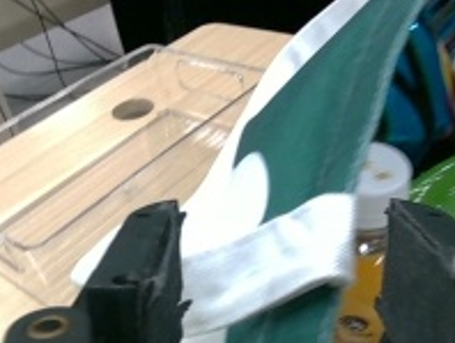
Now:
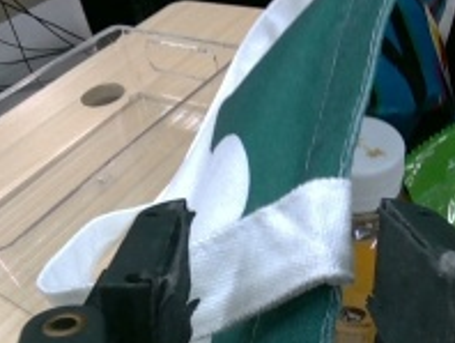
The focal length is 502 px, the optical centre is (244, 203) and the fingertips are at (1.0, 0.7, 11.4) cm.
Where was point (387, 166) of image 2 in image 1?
[392, 188]
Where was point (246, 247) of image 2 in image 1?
[261, 250]
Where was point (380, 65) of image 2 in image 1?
[391, 97]
